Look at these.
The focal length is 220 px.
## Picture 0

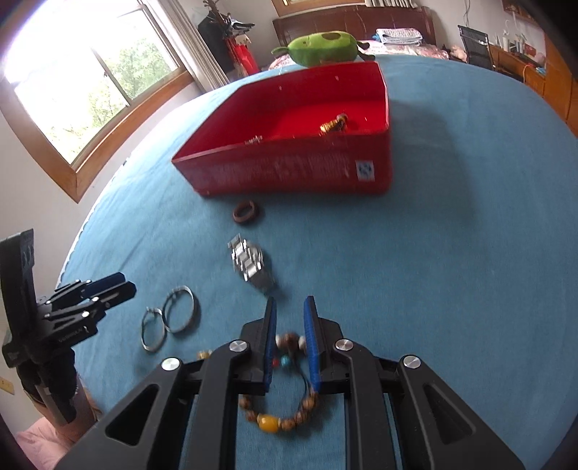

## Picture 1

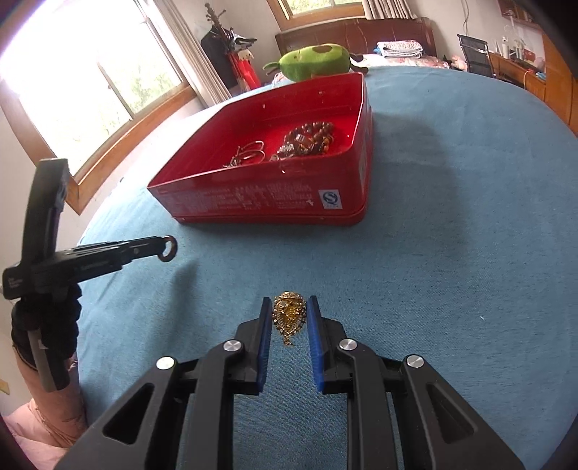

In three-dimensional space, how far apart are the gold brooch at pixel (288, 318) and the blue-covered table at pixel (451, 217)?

~5.8 inches

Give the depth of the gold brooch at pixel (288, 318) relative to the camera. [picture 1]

~4.6 inches

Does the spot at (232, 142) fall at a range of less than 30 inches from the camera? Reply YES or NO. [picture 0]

YES

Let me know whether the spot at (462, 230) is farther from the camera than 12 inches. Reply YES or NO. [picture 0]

NO

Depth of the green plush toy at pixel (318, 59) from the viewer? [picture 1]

~14.9 inches

